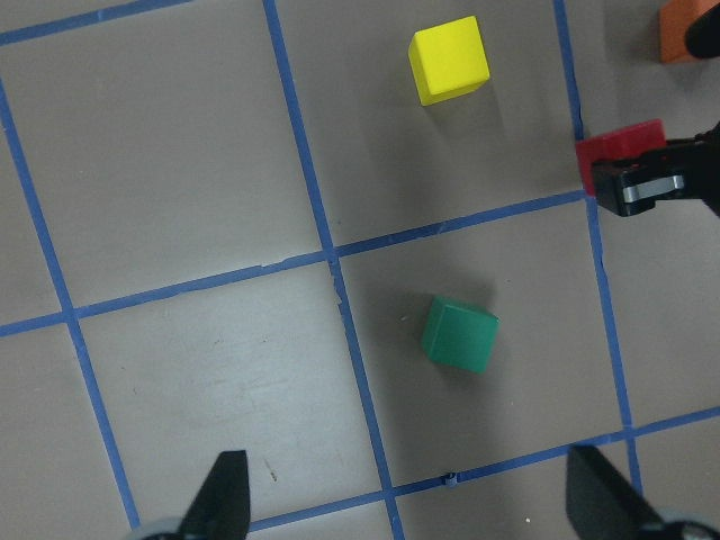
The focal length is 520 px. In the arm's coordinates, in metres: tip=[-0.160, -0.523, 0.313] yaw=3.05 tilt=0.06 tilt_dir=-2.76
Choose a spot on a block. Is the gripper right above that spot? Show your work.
Block: pixel (458, 338)
Going straight down, the gripper lands at: (361, 305)
Error right in the picture ≈ 0.078 m
Error up in the picture ≈ -0.023 m
Picture right, in the arm's axes = (cos(yaw), sin(yaw)) = (cos(3.05), sin(3.05)) = (-0.996, 0.091)
Picture up, in the arm's axes = (-sin(yaw), cos(yaw)) = (-0.091, -0.996)
Move = error right × picture right + error up × picture up = 0.078 × (-0.996, 0.091) + (-0.023) × (-0.091, -0.996) = (-0.076, 0.030) m
New position = tip + move = (-0.160, -0.523) + (-0.076, 0.030) = (-0.236, -0.493) m
Length of the move = √((-0.076)² + 0.030²) = 0.082 m
Lined up (within 0.02 m)? 0.082 ≥ 0.02, so no
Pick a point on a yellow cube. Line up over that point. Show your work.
Yellow cube: pixel (448, 62)
Going straight down, the gripper lands at: (361, 305)
Error right in the picture ≈ 0.069 m
Error up in the picture ≈ 0.197 m
Picture right, in the arm's axes = (cos(yaw), sin(yaw)) = (cos(3.05), sin(3.05)) = (-0.996, 0.091)
Picture up, in the arm's axes = (-sin(yaw), cos(yaw)) = (-0.091, -0.996)
Move = error right × picture right + error up × picture up = 0.069 × (-0.996, 0.091) + 0.197 × (-0.091, -0.996) = (-0.087, -0.190) m
New position = tip + move = (-0.160, -0.523) + (-0.087, -0.190) = (-0.247, -0.713) m
Length of the move = √((-0.087)² + (-0.190)²) = 0.209 m
Lined up already (within 0.02 m)? 0.209 ≥ 0.02, so no
